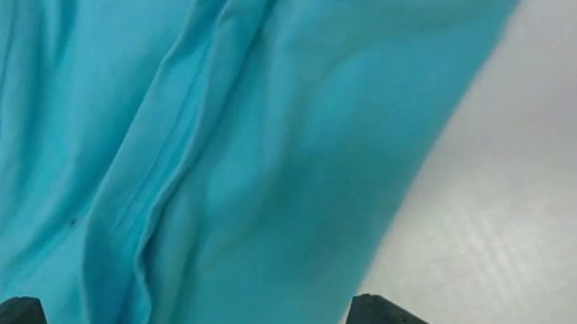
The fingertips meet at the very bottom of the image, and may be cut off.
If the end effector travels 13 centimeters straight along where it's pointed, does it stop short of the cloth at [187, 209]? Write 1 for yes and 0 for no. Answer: 0
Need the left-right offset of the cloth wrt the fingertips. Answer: left 0.5 centimeters
